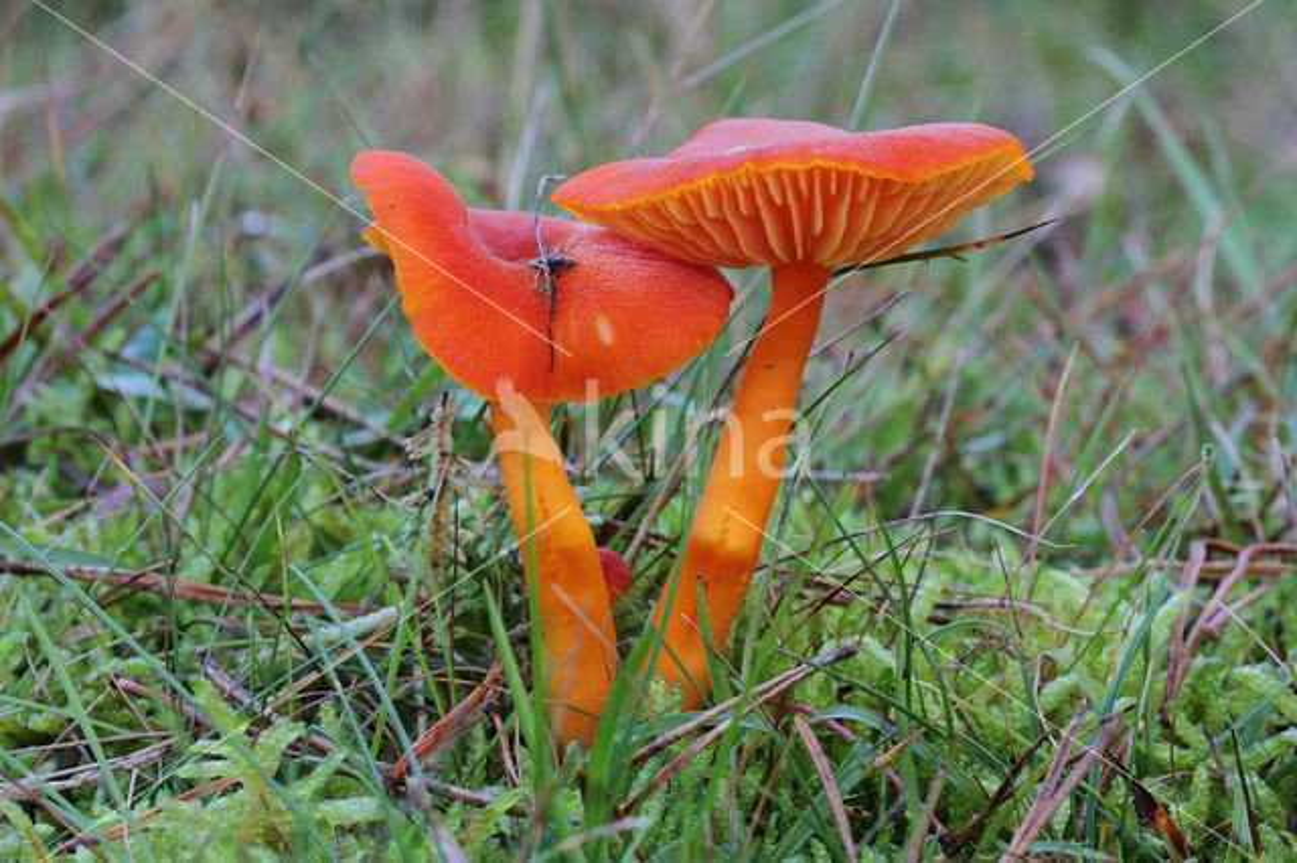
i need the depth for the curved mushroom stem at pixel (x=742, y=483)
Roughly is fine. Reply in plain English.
I'd say 5 in.
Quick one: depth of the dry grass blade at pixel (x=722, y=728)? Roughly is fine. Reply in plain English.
Depth: 5 in.
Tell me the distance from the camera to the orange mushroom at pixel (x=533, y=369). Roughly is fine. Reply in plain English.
It's 5 in away.
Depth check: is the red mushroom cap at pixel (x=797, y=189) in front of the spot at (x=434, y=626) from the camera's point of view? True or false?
true
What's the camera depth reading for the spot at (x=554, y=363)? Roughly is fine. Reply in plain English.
Approximately 5 in.
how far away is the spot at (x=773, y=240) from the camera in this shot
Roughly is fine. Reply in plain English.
I'd say 5 in.
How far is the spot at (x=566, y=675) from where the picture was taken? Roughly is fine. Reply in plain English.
Estimated at 5 in.
